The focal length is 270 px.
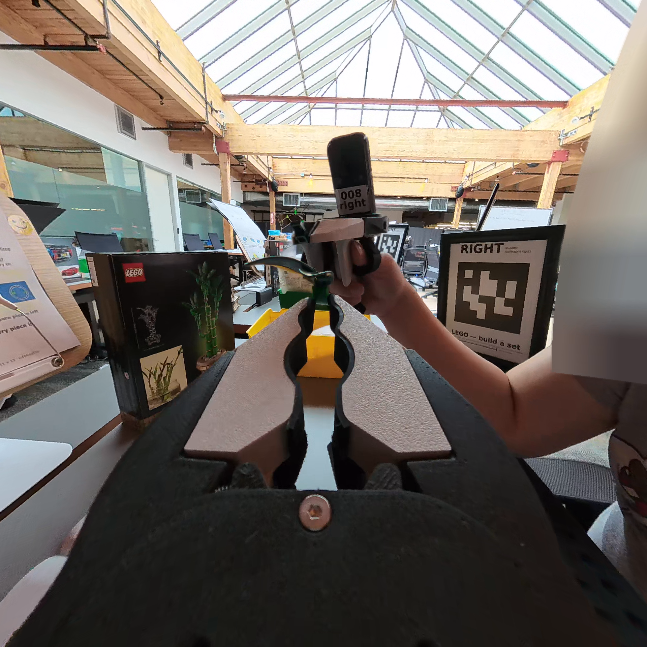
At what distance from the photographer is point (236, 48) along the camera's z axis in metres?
4.934

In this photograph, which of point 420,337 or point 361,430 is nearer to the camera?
point 361,430

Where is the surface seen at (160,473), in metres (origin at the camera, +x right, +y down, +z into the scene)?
(-0.036, 0.033, 0.060)

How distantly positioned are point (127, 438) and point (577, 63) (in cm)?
775.9

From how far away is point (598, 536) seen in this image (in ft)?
1.025

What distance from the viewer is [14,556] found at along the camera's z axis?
0.249 metres

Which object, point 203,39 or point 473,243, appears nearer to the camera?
point 473,243

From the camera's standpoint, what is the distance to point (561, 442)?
306 millimetres

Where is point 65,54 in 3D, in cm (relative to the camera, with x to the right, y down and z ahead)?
(-358.4, -373.8, 376.6)

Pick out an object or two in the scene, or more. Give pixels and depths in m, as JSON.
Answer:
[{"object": "yellow bin", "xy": [322, 353], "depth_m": 0.572}]

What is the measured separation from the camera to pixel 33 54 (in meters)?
3.468

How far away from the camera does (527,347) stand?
578mm

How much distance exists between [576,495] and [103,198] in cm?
636.3

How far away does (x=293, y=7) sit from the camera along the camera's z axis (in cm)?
447.1

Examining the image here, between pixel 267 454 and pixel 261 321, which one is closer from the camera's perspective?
pixel 267 454

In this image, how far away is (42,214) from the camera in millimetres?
1345

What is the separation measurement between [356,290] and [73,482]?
1.324ft

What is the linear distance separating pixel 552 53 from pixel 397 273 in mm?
7322
